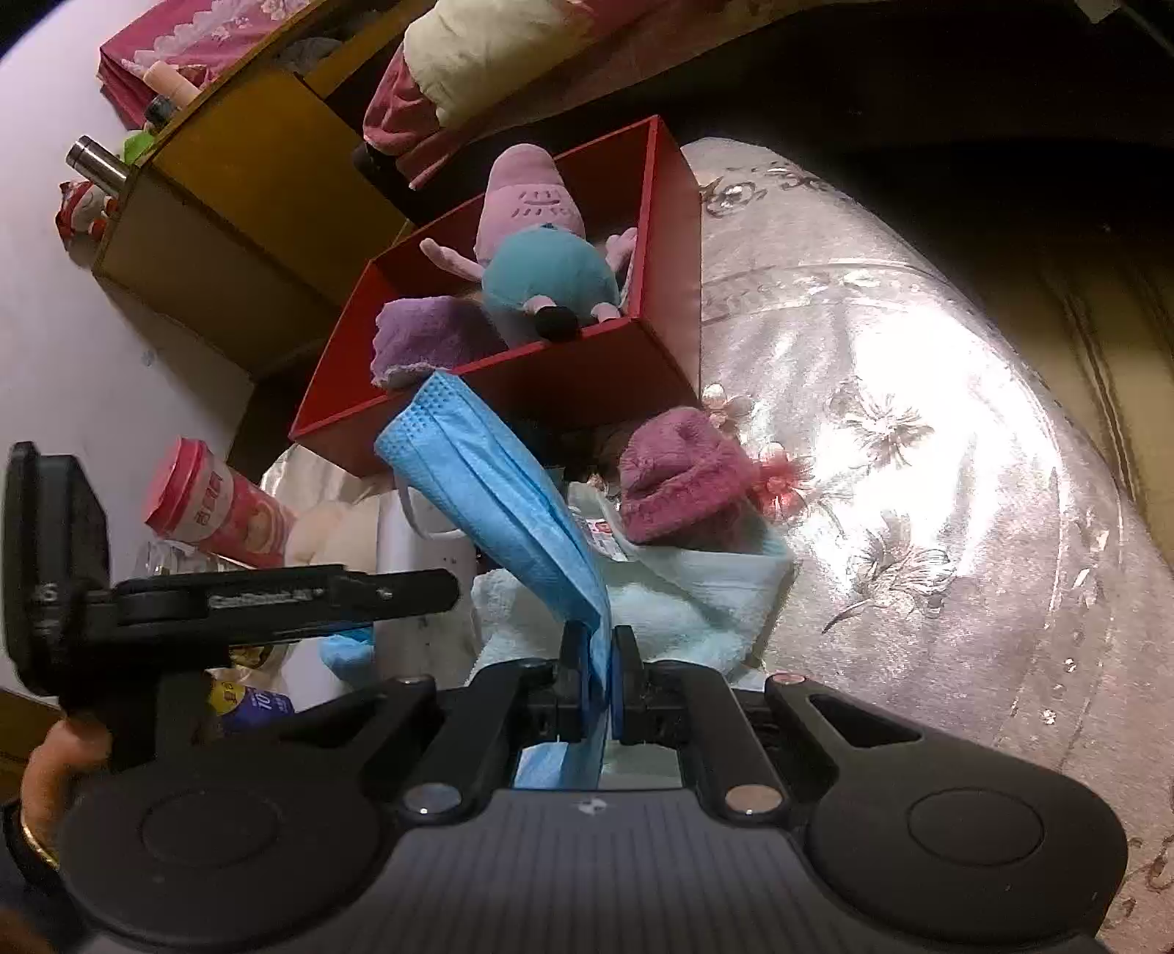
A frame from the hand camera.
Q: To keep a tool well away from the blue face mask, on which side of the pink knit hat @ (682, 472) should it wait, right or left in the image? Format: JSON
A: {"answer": "right"}
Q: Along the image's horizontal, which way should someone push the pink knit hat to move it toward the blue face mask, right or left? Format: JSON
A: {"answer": "left"}
